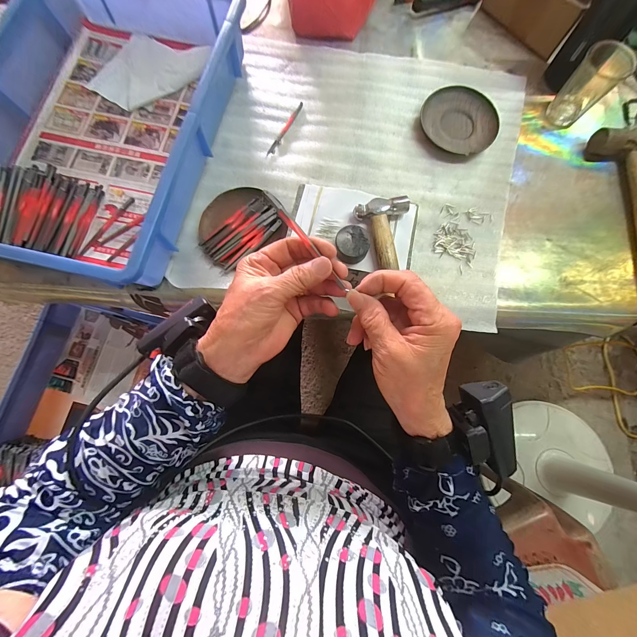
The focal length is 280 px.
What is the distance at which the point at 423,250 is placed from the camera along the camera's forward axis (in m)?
0.390

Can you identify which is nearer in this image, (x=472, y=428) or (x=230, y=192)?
(x=472, y=428)

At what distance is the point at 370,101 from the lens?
17.00 inches

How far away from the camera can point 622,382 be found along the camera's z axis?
942 millimetres

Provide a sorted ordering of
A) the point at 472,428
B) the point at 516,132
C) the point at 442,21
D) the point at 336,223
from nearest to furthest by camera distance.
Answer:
1. the point at 472,428
2. the point at 336,223
3. the point at 516,132
4. the point at 442,21

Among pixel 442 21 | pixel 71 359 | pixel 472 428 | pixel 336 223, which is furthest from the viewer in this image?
pixel 71 359

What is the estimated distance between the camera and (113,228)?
379mm

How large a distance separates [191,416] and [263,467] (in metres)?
0.107

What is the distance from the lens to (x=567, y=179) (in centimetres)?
42.4

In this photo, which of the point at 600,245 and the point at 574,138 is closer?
the point at 600,245

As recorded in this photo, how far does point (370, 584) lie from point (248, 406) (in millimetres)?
264

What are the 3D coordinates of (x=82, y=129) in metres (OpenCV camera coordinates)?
(-0.345, -0.276, 0.412)

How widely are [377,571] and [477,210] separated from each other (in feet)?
1.423

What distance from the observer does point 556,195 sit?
1.379 feet

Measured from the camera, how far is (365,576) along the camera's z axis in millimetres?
183

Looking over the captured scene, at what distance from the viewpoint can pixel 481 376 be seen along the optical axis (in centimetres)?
92.4

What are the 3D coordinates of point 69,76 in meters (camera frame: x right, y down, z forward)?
(-0.373, -0.363, 0.423)

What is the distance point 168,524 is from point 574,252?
55.8cm

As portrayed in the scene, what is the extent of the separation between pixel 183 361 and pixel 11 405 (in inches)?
23.70

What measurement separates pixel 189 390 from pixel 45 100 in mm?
511

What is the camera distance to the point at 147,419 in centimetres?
22.0

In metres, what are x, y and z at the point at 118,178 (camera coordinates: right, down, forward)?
(-0.282, -0.198, 0.397)

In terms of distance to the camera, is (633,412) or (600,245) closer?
(600,245)
